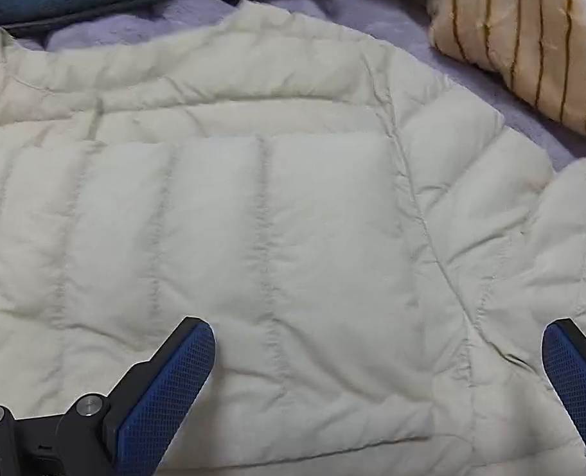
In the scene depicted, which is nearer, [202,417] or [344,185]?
[202,417]

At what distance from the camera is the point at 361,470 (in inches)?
4.80

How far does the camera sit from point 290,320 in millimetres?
147

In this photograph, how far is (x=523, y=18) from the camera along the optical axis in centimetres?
16.9

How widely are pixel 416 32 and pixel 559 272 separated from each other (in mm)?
189

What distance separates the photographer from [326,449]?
126mm

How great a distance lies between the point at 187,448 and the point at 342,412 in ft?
0.191

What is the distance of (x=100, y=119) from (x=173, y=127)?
4.2cm

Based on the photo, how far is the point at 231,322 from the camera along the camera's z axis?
14.6cm

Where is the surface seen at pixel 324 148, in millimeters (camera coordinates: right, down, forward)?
(14, -41, 176)

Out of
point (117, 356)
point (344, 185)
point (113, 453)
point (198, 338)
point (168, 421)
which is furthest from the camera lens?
point (344, 185)

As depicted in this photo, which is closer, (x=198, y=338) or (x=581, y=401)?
(x=581, y=401)

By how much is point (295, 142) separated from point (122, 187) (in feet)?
0.270

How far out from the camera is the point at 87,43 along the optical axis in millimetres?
222

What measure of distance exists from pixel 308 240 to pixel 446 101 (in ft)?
0.362

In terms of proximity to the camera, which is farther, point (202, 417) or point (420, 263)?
point (420, 263)

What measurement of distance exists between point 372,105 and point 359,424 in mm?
149

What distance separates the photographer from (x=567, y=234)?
15.1 centimetres

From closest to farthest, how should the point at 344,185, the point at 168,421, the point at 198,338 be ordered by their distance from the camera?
the point at 168,421
the point at 198,338
the point at 344,185

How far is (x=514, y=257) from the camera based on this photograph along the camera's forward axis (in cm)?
15.2

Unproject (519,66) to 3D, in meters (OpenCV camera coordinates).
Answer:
(0.129, -0.100, 0.187)

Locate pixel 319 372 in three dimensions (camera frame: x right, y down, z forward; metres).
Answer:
(0.008, 0.049, 0.139)

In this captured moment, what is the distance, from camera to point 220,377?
13.9 cm
